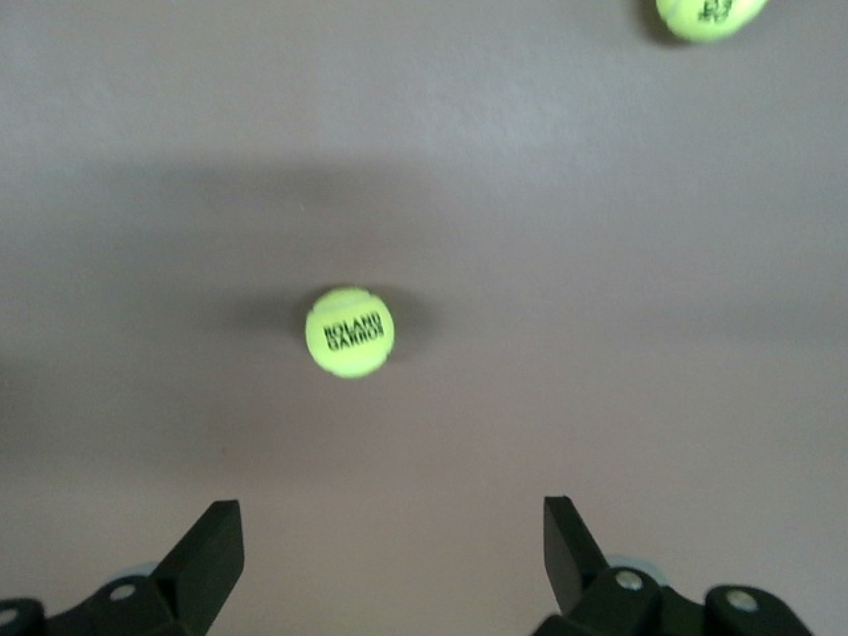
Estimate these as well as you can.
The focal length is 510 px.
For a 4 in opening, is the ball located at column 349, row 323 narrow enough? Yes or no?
yes

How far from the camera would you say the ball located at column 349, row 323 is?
It's 14.6 in away.

